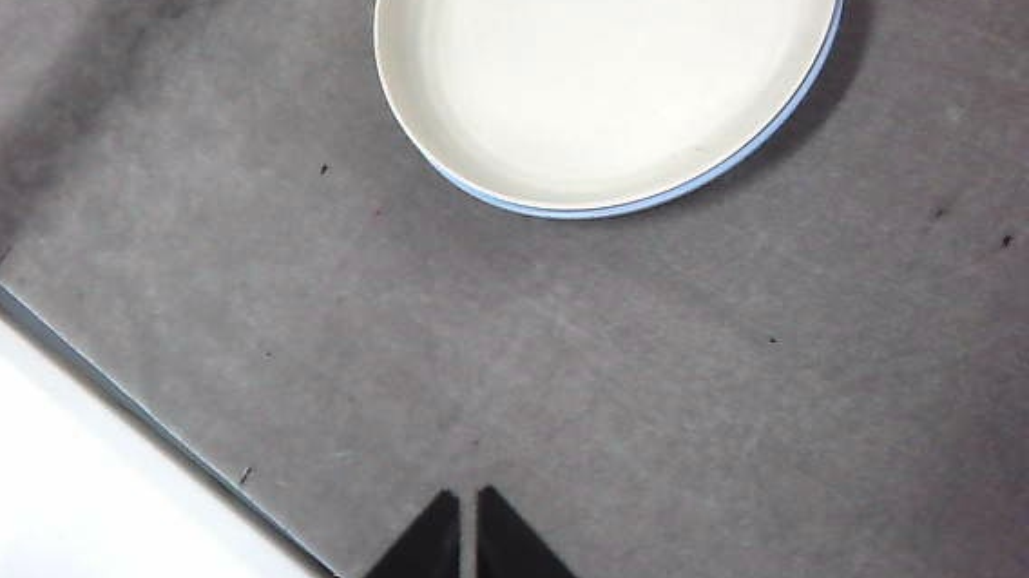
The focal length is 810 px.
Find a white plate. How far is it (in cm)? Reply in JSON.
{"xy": [591, 49], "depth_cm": 37.9}
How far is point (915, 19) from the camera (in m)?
0.338
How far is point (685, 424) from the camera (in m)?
0.323
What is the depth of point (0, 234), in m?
0.485
